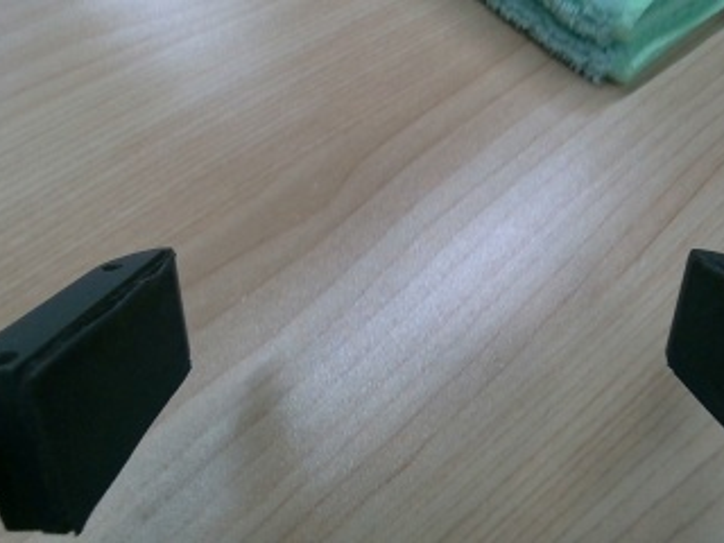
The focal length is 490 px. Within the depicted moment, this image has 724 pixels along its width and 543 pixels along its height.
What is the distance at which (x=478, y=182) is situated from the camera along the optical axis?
143 millimetres

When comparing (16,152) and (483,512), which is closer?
(483,512)

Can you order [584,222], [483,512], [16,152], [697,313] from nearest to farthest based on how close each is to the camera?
[697,313], [483,512], [584,222], [16,152]

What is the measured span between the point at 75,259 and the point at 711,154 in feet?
0.619

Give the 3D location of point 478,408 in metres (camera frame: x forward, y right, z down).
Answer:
(0.116, 0.028, 0.033)

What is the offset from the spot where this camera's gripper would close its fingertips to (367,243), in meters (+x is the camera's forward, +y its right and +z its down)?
(0.030, -0.011, -0.003)

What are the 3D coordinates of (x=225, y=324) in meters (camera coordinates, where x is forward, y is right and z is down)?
(0.131, -0.035, 0.014)

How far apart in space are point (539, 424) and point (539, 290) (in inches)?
1.36

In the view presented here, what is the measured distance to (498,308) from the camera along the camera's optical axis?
0.126 metres

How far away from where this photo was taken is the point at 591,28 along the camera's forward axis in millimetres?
143

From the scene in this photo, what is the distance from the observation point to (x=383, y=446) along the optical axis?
0.374ft

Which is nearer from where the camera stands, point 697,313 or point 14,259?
point 697,313

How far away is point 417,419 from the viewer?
4.57 inches

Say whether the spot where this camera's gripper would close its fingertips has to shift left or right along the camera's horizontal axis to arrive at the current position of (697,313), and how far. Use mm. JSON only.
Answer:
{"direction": "right", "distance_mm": 45}

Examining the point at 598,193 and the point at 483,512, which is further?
the point at 598,193

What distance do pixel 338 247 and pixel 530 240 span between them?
5.3 centimetres

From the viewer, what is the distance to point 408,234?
0.451 ft

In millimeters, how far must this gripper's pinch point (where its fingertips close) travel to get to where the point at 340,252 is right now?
35

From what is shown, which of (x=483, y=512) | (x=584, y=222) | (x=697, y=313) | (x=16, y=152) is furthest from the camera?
(x=16, y=152)

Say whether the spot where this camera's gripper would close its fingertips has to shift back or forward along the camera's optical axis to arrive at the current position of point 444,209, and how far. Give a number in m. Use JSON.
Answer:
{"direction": "forward", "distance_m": 0.033}

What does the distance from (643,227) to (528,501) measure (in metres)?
0.081

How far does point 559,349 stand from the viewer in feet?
0.393

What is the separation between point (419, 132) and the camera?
153mm

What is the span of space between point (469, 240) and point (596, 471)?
0.213 ft

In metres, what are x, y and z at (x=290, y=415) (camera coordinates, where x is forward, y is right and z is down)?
(0.119, -0.017, 0.034)

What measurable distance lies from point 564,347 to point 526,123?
73 millimetres

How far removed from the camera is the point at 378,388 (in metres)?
0.120
